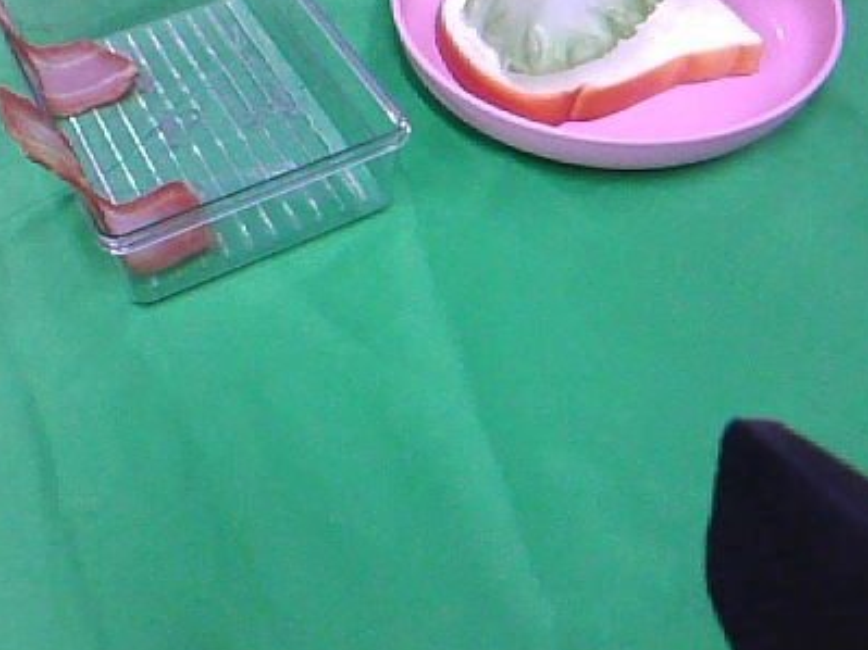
how far till the fingertips are even with the bacon at pixel <29, 125>
I need it in centimetres. Tell me briefly.
Approx. 28.3 centimeters.

How far should you strafe to line up with the bacon at pixel <29, 125>? I need it in centimetres. Tell me briefly.
For the bacon at pixel <29, 125>: 11.0 centimeters to the left.

